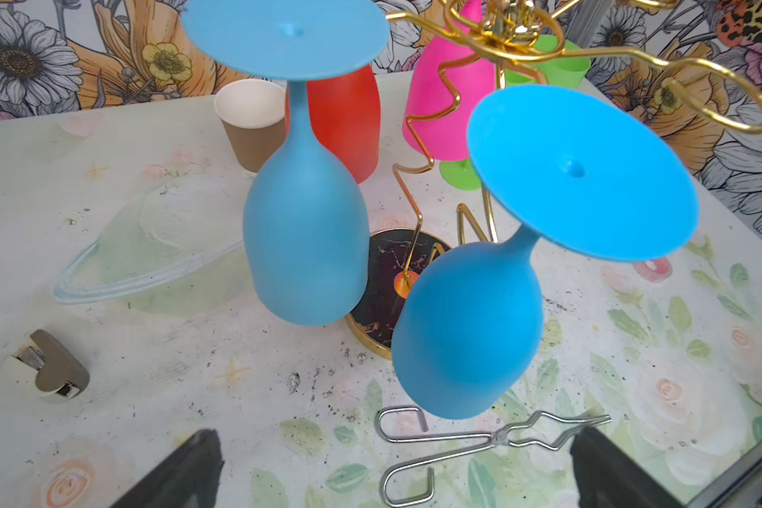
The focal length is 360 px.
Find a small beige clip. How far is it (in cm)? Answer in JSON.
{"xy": [61, 376], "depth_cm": 31.1}
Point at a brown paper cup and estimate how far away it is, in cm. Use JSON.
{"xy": [251, 100], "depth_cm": 45.0}
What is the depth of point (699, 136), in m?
0.694
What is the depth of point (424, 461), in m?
0.334
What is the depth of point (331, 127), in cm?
28.0
